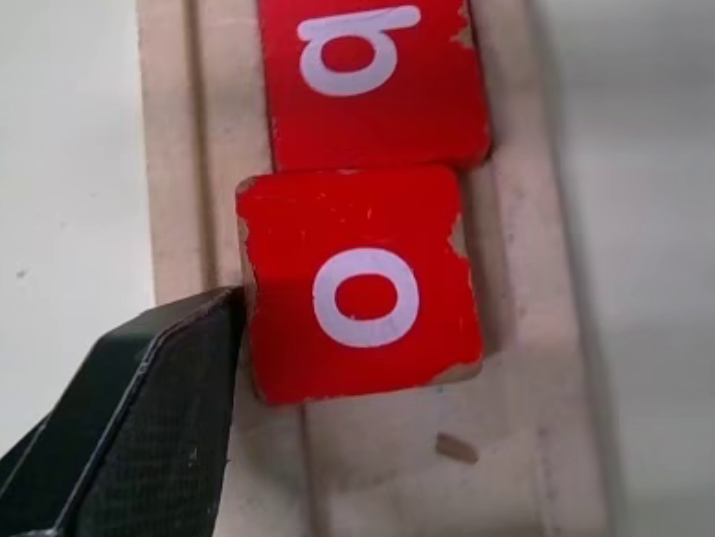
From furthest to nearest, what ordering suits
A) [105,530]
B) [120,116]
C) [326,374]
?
[120,116] > [326,374] > [105,530]

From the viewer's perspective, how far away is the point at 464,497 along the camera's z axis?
0.342 feet

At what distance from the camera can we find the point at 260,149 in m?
0.114

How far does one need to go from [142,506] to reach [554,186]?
74 mm

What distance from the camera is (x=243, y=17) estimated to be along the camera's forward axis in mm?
118

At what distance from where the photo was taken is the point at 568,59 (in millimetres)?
119

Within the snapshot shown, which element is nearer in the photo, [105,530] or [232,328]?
[105,530]

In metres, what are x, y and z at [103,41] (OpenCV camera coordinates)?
(-0.042, -0.038, 0.124)

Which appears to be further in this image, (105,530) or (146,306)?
(146,306)

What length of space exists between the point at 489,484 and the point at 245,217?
52 mm

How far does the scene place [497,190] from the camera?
0.111 meters

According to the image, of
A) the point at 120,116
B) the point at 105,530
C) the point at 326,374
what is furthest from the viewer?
the point at 120,116

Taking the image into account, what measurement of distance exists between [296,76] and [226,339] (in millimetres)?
41

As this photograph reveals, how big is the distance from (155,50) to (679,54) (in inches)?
3.43

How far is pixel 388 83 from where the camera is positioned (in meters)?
0.109

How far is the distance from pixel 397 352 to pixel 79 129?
6.4cm

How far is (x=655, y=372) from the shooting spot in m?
0.108

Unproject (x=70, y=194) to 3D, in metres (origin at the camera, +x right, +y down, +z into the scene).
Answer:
(-0.045, -0.012, 0.120)

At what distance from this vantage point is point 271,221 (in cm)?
10.3

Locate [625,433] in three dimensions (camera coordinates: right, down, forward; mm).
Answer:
(41, 25, 107)

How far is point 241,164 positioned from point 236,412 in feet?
0.123

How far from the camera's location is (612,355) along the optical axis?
0.358 ft
